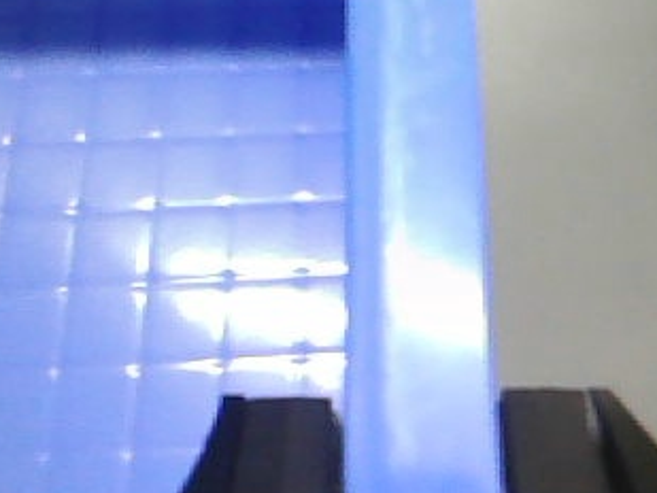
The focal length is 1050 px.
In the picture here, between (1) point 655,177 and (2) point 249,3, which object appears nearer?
(2) point 249,3

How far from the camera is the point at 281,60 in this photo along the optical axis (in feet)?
1.014

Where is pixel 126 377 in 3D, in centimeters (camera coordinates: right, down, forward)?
(-5.2, 3.4, 27.8)

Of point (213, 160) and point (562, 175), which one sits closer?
point (213, 160)

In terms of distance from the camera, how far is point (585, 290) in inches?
52.12

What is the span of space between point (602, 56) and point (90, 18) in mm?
1304

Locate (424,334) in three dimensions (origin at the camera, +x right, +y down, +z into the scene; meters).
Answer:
(0.011, 0.010, 0.118)

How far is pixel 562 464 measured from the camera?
10.0 centimetres

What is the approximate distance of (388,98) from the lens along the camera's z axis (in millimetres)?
145

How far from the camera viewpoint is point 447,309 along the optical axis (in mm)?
124

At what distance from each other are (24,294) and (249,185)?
0.217 feet

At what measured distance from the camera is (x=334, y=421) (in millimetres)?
108

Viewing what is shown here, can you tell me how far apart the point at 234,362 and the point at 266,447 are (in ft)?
0.588

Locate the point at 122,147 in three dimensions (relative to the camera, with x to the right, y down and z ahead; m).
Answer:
(-0.058, -0.028, 0.301)

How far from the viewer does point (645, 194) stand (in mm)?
1387

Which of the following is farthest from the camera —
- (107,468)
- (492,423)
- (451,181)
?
(107,468)

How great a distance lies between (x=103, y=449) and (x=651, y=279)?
1154 millimetres

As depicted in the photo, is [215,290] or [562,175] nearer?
[215,290]

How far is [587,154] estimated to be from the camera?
143.0 centimetres

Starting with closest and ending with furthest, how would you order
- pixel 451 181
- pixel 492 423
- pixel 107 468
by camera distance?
1. pixel 492 423
2. pixel 451 181
3. pixel 107 468

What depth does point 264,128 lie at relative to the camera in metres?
0.303

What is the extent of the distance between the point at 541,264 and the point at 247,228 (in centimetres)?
109.9
